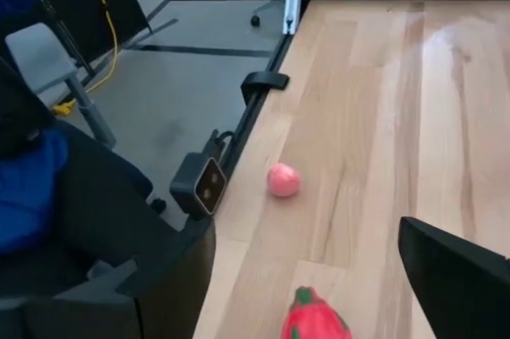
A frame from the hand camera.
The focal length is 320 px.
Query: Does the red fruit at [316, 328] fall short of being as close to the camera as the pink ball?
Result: no
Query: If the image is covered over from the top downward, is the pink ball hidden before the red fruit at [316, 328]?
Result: yes
